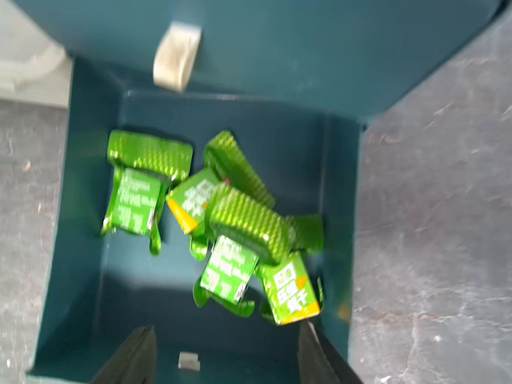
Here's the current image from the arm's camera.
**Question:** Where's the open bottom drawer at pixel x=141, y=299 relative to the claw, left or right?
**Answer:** left

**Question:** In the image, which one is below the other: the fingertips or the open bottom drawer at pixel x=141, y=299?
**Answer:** the fingertips

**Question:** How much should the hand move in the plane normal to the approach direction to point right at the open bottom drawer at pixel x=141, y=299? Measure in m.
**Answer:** left: 0.070 m and down: 0.072 m

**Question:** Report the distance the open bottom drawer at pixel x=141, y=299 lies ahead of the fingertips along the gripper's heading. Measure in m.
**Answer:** ~0.093 m

